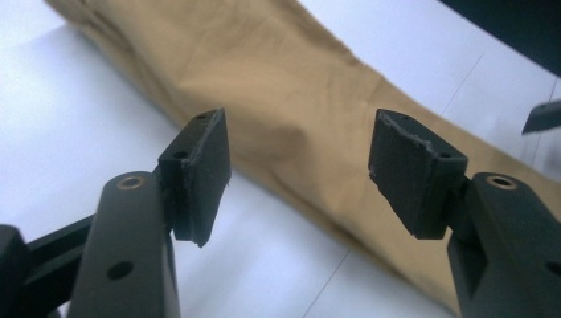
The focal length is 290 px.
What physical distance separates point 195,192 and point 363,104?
7.53 inches

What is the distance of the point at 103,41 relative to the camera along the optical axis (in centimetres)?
19.7

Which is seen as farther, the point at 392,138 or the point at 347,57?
the point at 347,57

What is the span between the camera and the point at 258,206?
174 millimetres

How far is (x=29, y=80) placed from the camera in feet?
0.579

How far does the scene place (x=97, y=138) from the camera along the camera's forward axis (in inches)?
6.62

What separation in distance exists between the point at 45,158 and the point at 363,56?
10.56 inches

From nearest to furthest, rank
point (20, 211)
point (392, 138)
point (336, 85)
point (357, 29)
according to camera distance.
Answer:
point (392, 138), point (20, 211), point (336, 85), point (357, 29)

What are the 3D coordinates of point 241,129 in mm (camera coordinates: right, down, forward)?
(-25, -19, 186)

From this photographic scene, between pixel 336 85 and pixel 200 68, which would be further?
pixel 336 85

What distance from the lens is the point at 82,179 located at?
154 mm

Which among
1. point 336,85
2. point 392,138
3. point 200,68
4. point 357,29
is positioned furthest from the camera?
point 357,29

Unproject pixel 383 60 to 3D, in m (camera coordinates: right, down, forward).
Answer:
(0.105, -0.101, 0.293)

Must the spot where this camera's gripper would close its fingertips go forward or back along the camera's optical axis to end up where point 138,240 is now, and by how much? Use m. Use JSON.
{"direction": "back", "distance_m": 0.050}

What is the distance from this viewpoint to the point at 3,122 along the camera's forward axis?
0.158 meters

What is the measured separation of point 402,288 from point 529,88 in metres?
0.336

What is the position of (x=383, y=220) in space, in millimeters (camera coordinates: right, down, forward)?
(66, 39, 184)

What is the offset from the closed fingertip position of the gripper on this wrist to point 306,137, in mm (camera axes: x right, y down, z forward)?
(12, -10, 84)

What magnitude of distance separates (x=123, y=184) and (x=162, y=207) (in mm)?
15

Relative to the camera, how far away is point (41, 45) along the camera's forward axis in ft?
0.630

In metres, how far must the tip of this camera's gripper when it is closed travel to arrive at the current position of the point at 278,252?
0.079

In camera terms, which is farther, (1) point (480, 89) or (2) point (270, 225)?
(1) point (480, 89)

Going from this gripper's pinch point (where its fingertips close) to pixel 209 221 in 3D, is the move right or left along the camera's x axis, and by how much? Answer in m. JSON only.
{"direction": "left", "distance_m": 0.028}

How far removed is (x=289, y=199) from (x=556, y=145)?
12.21 inches

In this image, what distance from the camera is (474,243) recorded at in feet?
0.248

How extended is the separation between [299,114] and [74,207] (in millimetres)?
144

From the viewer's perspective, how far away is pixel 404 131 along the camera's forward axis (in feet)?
0.313
